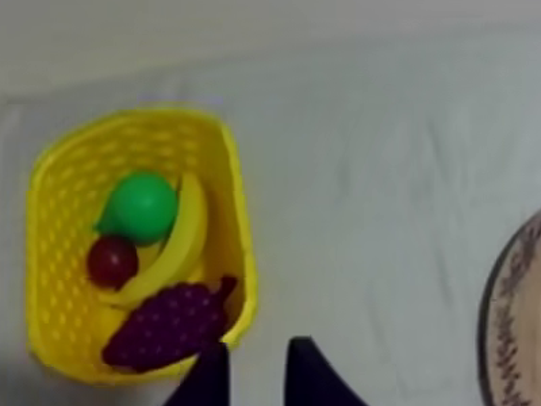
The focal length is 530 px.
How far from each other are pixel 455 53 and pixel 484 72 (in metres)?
0.042

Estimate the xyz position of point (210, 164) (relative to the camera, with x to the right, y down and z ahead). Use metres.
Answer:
(-0.056, -0.036, 0.488)

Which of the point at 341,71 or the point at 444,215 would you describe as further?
the point at 341,71

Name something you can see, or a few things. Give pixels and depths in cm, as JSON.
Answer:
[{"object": "banana", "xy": [183, 236], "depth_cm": 47.5}, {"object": "small red fruit", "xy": [112, 261], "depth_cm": 46.5}, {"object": "green pear", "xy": [139, 206], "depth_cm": 47.5}, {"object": "basket", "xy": [61, 188], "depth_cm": 45.4}]

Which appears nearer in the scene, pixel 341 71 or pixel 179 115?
pixel 179 115

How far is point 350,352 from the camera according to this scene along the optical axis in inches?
18.30

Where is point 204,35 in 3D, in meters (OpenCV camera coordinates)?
(-0.075, -0.193, 0.581)

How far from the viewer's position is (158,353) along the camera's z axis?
421 mm

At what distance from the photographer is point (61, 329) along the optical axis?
0.415 m

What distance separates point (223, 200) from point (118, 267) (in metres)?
0.115

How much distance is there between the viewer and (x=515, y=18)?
556 mm

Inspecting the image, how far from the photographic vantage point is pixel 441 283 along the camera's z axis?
0.478 metres

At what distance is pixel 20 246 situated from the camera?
21.23 inches

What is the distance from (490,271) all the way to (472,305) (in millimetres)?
39

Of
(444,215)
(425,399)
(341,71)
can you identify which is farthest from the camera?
(341,71)

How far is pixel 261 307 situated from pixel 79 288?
17.2 centimetres

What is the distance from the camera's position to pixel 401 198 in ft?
1.693

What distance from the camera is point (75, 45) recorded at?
57.8 centimetres
